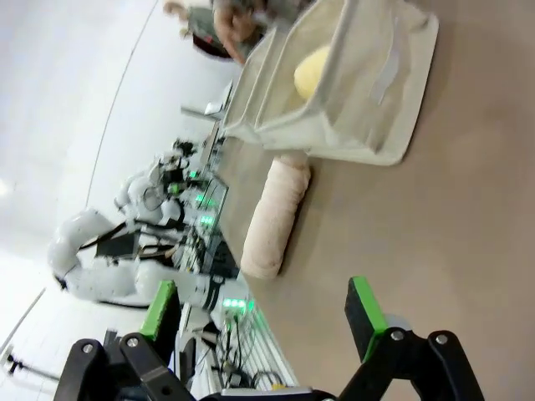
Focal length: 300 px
how wide is the pale peach towel, more than 17 centimeters?
No.
What's the camera depth reading for the pale peach towel in cm? Leave out the unit.
50.1
